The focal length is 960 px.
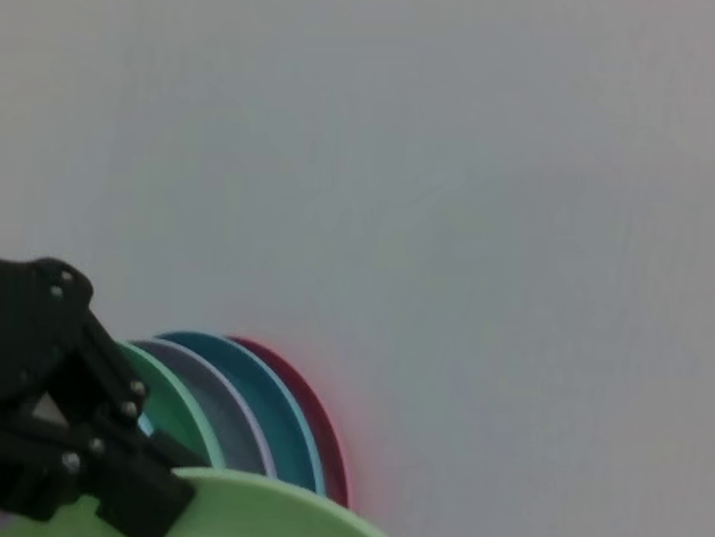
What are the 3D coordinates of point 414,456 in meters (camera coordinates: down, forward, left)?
(0.102, 0.530, -0.031)

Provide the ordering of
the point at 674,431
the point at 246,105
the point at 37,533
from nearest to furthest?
the point at 37,533 → the point at 674,431 → the point at 246,105

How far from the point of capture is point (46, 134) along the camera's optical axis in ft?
2.317

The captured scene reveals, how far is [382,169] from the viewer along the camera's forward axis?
1.839ft

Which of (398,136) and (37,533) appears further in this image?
(398,136)

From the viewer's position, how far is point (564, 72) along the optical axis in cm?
50.8

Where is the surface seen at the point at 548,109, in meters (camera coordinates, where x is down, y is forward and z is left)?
(-0.084, 0.512, -0.100)

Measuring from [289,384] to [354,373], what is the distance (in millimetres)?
38

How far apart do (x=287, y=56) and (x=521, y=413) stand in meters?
0.264

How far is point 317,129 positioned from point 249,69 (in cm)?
7.0

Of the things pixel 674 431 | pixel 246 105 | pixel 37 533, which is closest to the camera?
pixel 37 533

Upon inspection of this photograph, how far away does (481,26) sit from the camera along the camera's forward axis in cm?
53.5

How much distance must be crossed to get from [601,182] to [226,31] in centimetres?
27.2

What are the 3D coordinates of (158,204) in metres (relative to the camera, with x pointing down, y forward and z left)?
(-0.043, 0.648, 0.135)

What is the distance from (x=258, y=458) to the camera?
0.488m

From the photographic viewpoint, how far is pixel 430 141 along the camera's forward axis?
0.546m

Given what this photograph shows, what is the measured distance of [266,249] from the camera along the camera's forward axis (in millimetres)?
598

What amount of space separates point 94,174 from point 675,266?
40.4 centimetres

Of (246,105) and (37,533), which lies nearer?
(37,533)

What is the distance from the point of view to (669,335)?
0.469 m

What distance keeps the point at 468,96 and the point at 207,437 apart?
23.4cm

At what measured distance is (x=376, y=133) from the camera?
1.854ft
